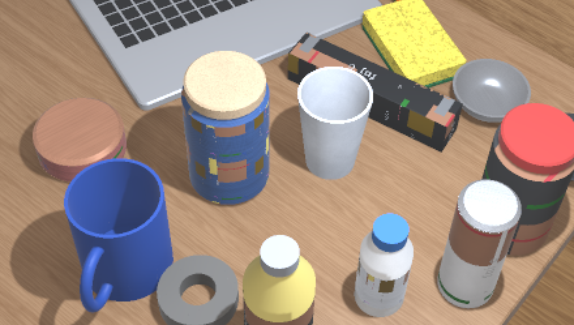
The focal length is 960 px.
does the mug @ (x=114, y=212) sit further than 400 mm away from the lens
Answer yes or no.
Yes
Tell me how far into the scene the jar @ (x=534, y=167) sits, measured from the camera. In mm, please.
798
In this picture, how far from the camera is the point at (x=437, y=78), in mm?
1027
